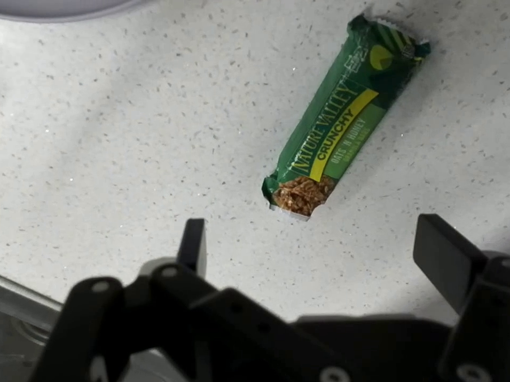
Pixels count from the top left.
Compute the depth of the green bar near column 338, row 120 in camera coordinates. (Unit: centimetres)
23.0 cm

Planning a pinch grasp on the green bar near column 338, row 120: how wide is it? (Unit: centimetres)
4.1 cm

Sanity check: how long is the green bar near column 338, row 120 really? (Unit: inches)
5.3 in

